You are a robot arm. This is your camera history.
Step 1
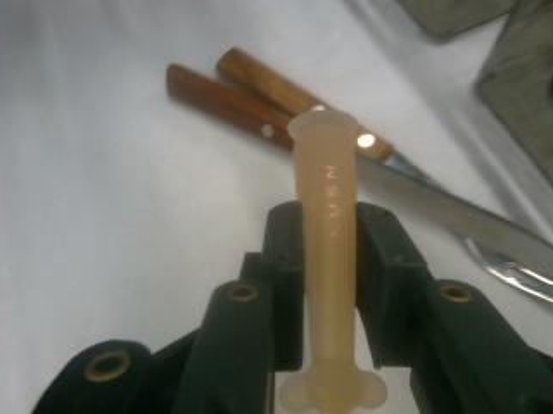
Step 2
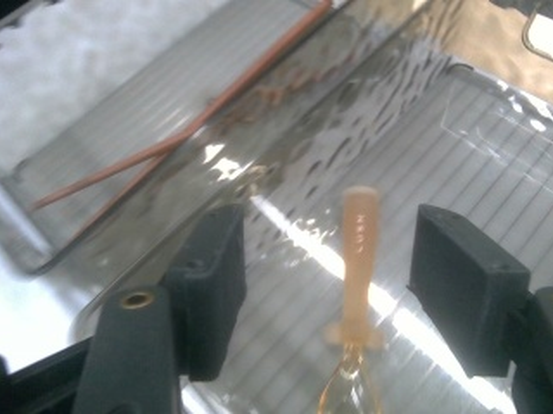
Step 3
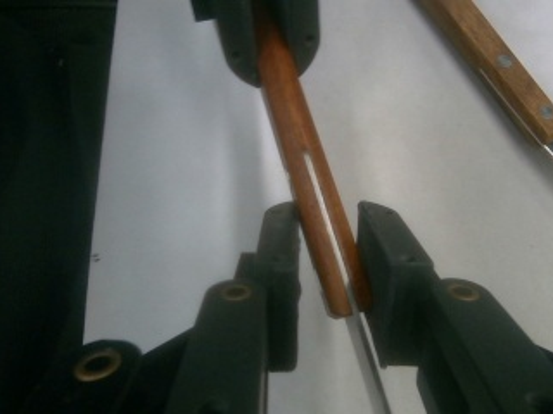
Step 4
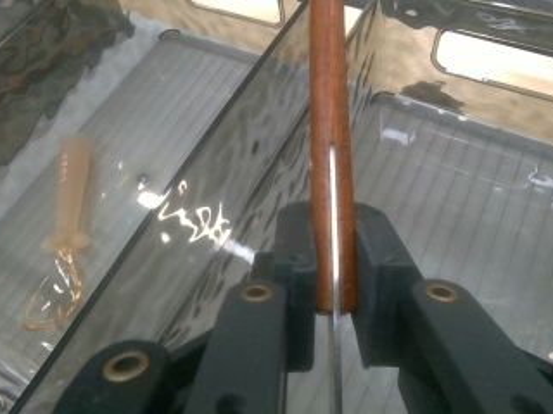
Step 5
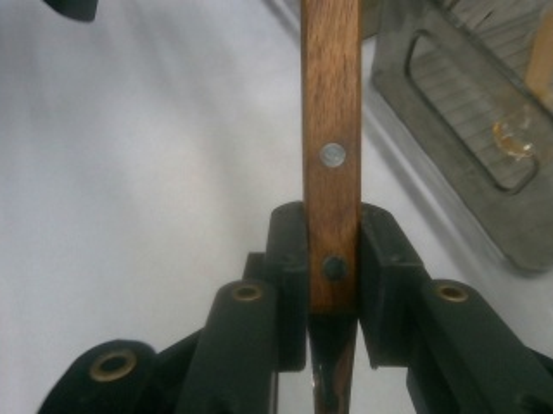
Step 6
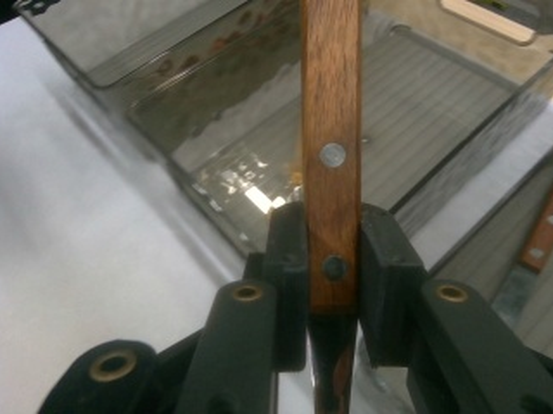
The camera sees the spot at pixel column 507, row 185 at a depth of 9.8 inches.
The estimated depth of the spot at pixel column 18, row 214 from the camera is 11.5 inches.
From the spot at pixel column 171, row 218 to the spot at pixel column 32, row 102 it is 8.1 inches.
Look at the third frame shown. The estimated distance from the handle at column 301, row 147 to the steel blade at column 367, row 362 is 3.2 inches.
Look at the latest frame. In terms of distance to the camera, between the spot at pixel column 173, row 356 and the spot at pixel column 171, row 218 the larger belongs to the spot at pixel column 171, row 218.
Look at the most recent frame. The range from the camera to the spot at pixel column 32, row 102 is 14.1 inches.
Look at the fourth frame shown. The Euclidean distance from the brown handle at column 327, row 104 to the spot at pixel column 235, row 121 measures 3.6 inches.
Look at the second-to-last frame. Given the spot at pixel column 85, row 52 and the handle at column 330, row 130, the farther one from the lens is the spot at pixel column 85, row 52.
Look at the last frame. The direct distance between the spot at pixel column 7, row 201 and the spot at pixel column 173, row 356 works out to 12.1 inches.
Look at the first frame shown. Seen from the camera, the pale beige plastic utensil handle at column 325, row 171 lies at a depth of 3.3 inches.
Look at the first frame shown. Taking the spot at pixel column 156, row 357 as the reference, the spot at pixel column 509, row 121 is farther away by 3.9 inches.
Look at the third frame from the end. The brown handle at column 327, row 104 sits 3.7 inches from the camera.
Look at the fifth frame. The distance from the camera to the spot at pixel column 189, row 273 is 7.5 inches.
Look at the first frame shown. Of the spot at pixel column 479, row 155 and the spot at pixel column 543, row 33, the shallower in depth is the spot at pixel column 543, row 33.
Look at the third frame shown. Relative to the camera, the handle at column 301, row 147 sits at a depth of 3.7 inches.
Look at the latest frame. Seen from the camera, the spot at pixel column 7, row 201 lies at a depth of 11.9 inches.
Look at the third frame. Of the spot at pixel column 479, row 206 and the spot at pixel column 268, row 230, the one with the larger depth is the spot at pixel column 479, row 206.
